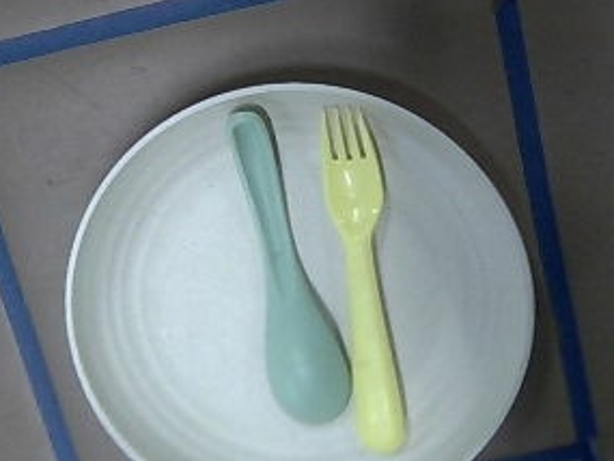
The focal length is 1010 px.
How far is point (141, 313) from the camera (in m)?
0.463
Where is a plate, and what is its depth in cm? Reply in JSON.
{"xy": [162, 281], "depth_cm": 45.9}
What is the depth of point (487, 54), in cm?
43.3
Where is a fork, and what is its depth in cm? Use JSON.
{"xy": [354, 190], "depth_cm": 43.6}
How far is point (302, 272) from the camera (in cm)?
45.8
